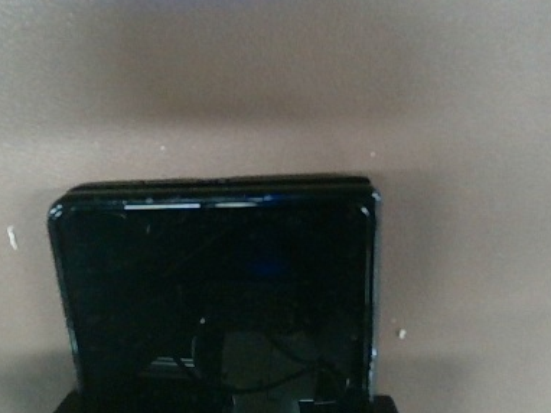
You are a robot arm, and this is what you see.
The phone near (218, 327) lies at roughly 12.6 cm from the camera.
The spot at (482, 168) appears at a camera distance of 12.8 cm.
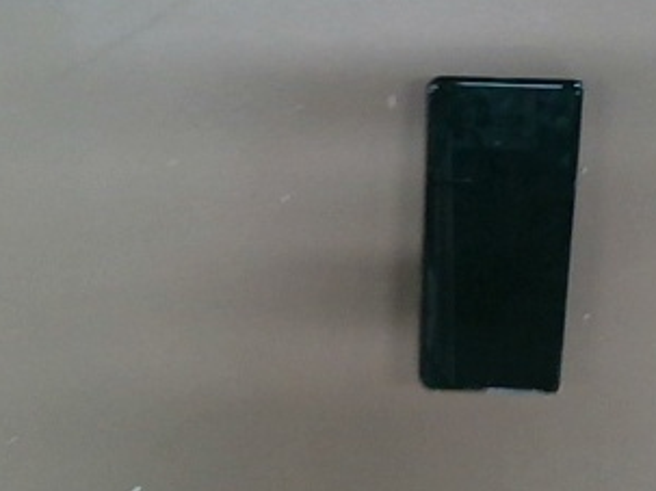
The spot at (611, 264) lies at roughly 40.3 cm from the camera.
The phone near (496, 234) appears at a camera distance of 39.1 cm.
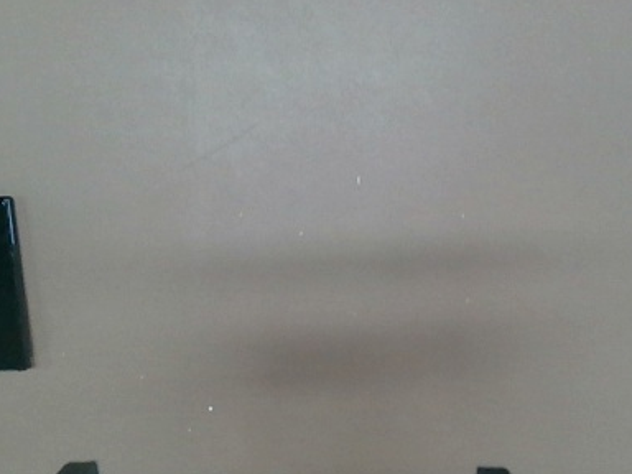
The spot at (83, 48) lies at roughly 54.8 cm from the camera.
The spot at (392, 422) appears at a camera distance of 58.8 cm.
